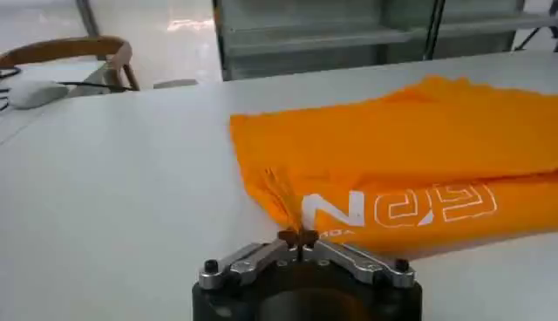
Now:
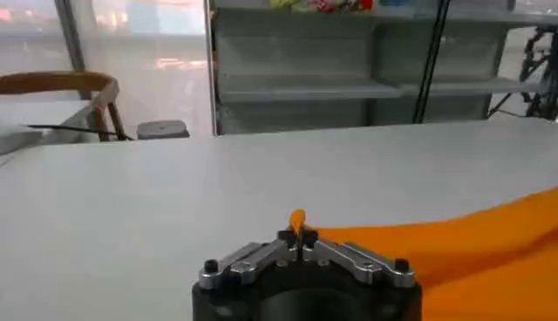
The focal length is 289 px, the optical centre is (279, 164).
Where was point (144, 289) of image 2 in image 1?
[152, 185]
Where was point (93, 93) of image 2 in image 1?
[108, 56]
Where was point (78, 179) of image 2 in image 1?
[100, 120]
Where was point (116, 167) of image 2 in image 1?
[130, 110]
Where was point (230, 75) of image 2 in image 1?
[236, 30]
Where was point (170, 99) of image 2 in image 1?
[181, 59]
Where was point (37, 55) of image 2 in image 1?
[53, 23]
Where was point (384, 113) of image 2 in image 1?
[394, 60]
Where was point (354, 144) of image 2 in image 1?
[341, 83]
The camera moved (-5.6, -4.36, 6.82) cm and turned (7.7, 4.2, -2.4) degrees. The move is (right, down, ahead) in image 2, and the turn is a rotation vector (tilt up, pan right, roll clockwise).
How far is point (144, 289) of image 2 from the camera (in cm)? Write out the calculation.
In image 1: (152, 185)
Lens distortion: small
With the camera's turn undone = (152, 185) rotated by (-7.7, -4.2, 2.4) degrees = (122, 220)
Shift in y = 220 - 289 = -69 px
Pixels from centre = 220 - 164 = 56 px
Depth = (focal length * move down - pixels from centre * move ahead) / shift = (289 * (-4.36) - 56 * 6.82) / (-69) = (-1260.04 - 381.92) / (-69) = -1641.96 / (-69) = 23.8 cm
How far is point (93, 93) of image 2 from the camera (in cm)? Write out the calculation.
In image 1: (108, 56)
Lens distortion: small
With the camera's turn undone = (108, 56) rotated by (-7.7, -4.2, 2.4) degrees = (90, 87)
Shift in y = 87 - 93 = -6 px, too small to triangulate
Depth: about 154.8 cm
